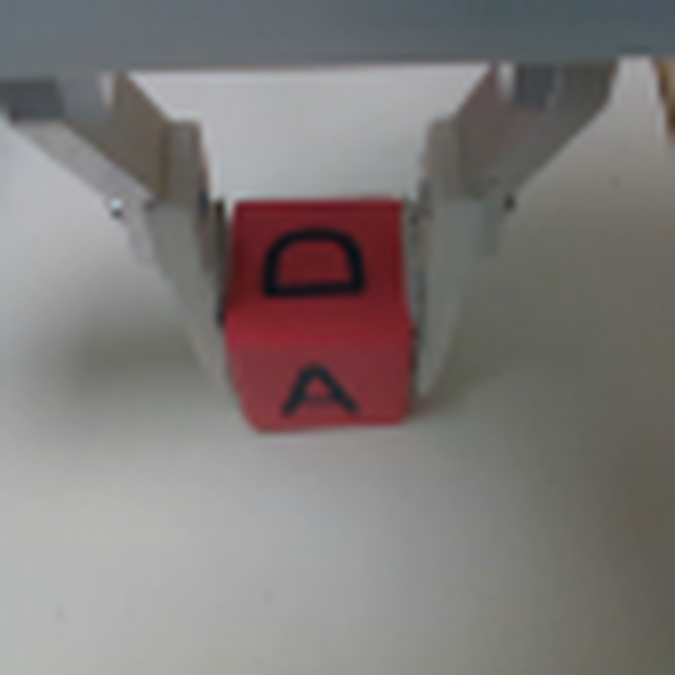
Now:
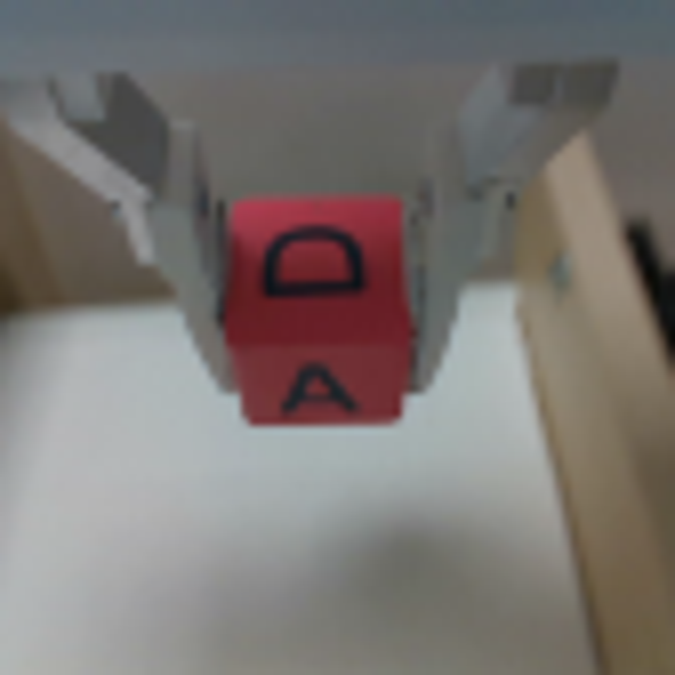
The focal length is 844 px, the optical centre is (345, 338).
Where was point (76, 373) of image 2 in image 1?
out of view
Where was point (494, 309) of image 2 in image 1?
out of view
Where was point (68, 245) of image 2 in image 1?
out of view
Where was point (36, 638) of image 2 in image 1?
[44, 230]
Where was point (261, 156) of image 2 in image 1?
out of view
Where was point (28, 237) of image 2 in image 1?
out of view
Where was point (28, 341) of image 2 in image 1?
out of view
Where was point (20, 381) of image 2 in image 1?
out of view
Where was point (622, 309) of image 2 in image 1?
out of view
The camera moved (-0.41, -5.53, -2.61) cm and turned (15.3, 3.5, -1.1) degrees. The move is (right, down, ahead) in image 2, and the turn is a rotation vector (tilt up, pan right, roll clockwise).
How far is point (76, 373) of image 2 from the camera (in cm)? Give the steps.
Match in image 1: out of view, so can't triangulate
Depth ≈ 31.0 cm
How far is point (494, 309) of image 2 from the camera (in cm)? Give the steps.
Match in image 1: out of view, so can't triangulate
Depth ≈ 32.4 cm
